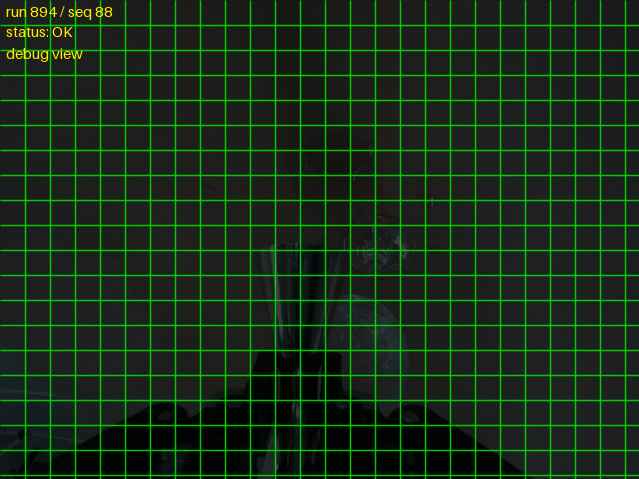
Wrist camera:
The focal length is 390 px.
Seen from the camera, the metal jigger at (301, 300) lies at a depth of 15.1cm.
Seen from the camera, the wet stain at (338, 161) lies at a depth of 33.6cm.
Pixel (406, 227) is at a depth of 35.0cm.
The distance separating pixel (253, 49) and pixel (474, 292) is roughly 29.0cm.
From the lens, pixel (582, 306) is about 34.4cm away.
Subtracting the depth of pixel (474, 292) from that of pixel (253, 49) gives -6.0cm.
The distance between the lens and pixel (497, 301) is 36.5cm.
